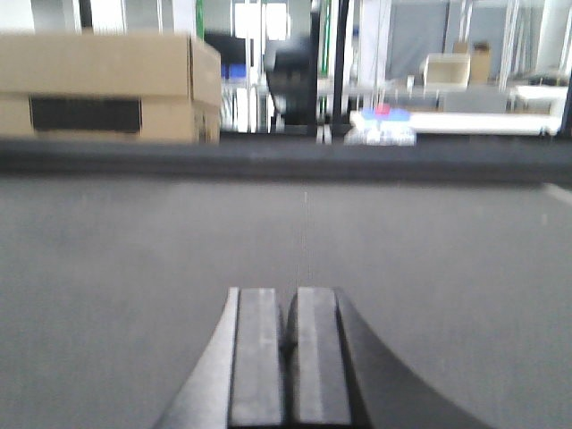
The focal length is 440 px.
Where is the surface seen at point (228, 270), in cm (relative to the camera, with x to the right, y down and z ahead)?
(-6.7, 8.2, 51.6)

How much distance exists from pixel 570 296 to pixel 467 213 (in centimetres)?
26.6

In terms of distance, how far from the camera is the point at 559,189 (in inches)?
32.56

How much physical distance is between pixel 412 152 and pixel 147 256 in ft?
1.841

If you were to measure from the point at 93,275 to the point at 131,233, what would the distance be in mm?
128

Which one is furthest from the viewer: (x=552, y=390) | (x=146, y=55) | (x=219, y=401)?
(x=146, y=55)

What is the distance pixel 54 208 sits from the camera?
0.735 meters

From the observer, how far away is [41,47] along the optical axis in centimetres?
88.6

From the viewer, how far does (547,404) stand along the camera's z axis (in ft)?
1.022

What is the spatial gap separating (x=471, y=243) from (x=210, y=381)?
574 mm

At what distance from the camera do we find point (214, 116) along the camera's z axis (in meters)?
1.049

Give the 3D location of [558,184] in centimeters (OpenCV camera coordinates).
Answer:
(53.2, -3.0, 87.0)

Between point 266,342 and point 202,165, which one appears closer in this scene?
point 266,342

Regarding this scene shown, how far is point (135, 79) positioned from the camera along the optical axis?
2.917 feet

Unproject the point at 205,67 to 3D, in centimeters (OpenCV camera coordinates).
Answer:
(-17.4, -28.8, 96.2)

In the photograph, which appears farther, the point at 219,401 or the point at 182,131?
the point at 182,131

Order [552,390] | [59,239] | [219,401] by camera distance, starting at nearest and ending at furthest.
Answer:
[219,401]
[552,390]
[59,239]

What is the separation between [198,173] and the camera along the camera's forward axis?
913 mm

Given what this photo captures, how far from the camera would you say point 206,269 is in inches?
20.41

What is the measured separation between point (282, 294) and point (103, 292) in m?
0.187

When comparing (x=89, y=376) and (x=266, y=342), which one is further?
(x=89, y=376)

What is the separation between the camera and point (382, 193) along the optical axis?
81.2 cm

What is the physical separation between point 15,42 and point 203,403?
1026 mm
